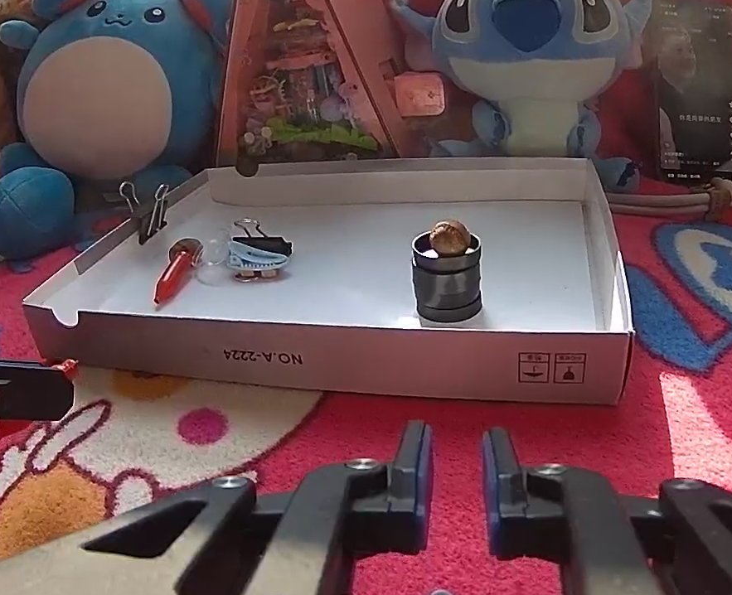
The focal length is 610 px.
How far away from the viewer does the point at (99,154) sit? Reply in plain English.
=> The distance from the camera to the point at (99,154) comes out to 499 mm.
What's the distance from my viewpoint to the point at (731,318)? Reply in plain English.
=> Seen from the camera, the point at (731,318) lies at a depth of 269 mm.
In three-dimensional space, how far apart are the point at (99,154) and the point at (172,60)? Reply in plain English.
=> The distance of the point at (99,154) from the point at (172,60) is about 102 mm.
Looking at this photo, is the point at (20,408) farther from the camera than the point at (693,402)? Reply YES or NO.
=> NO
